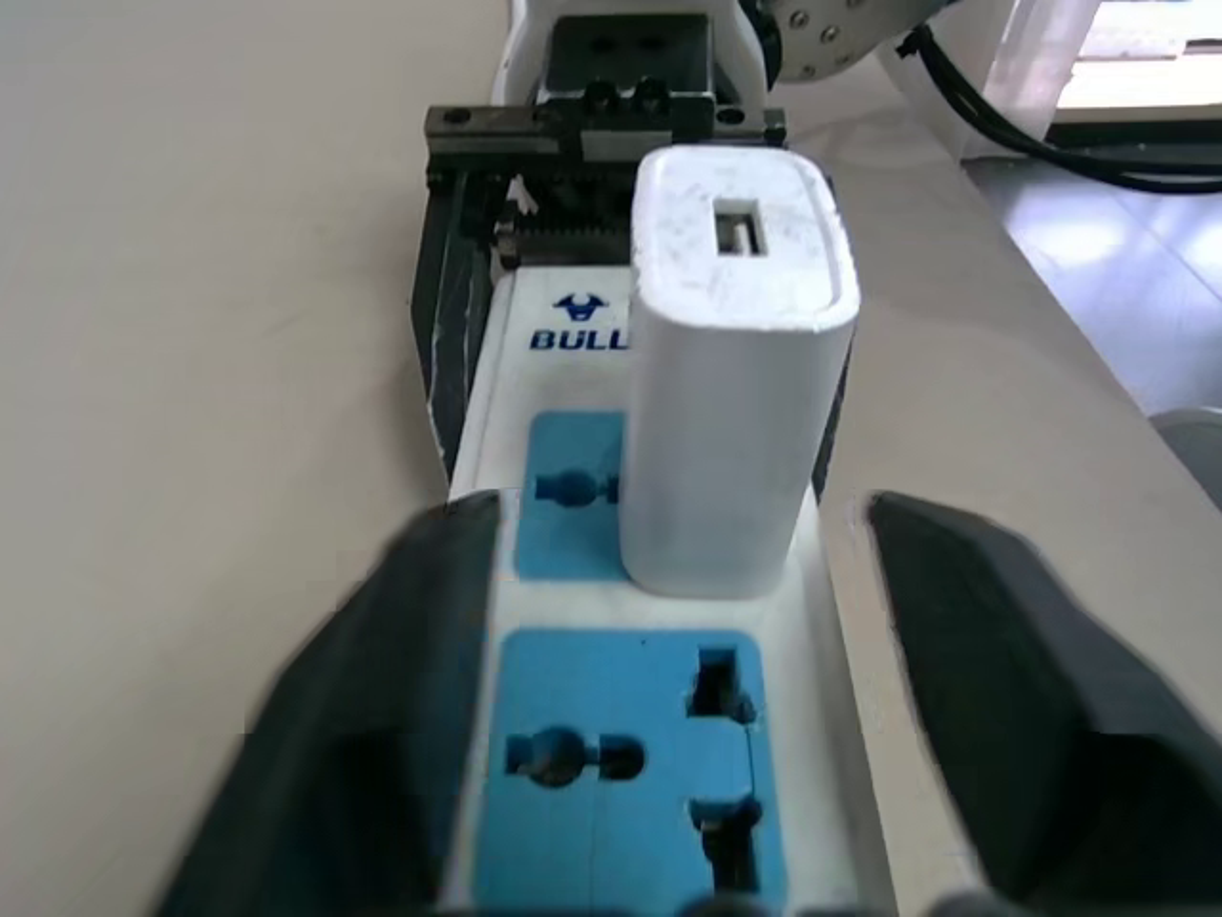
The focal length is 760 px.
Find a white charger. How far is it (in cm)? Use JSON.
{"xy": [745, 277], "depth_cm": 7.6}
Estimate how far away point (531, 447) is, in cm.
11.9
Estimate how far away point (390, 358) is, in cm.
19.2
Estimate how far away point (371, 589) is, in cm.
8.4
